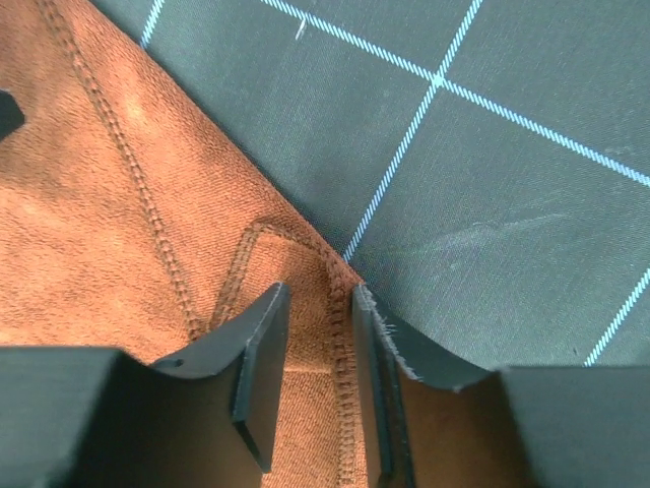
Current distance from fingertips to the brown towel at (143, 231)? ~7.9 centimetres.
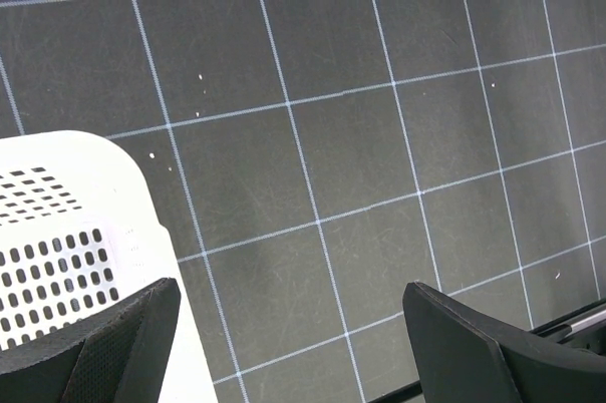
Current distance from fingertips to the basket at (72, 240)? ~22.6 centimetres.
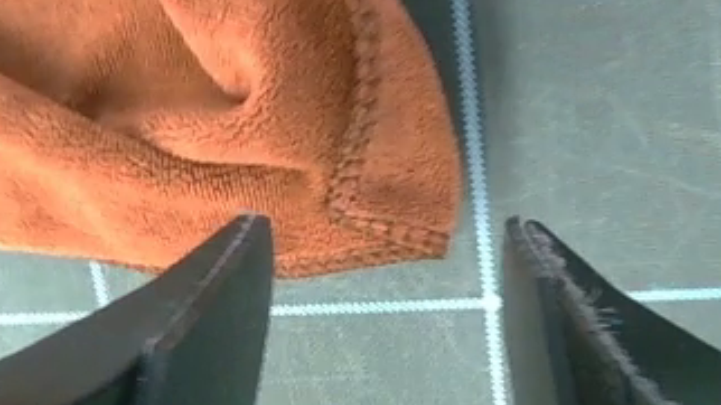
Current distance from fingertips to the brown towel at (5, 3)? ~12.2 centimetres.
